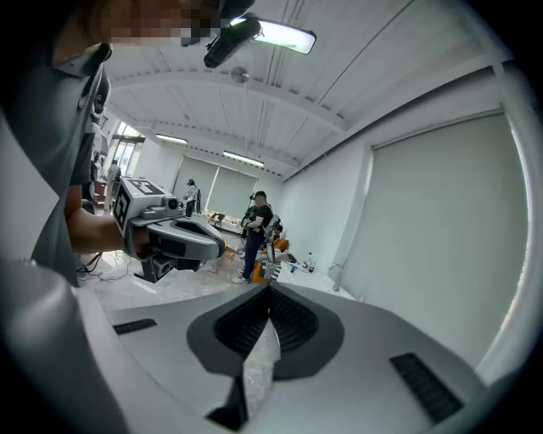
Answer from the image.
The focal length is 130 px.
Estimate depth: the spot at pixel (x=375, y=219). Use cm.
116.4 cm.
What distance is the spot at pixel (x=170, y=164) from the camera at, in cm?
365.7 cm.
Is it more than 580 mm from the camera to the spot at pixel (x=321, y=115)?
Yes.
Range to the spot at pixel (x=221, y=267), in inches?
94.3 in.
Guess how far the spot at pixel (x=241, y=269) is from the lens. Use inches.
102.7 in.
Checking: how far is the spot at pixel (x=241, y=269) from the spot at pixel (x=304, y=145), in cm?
295.2 cm.
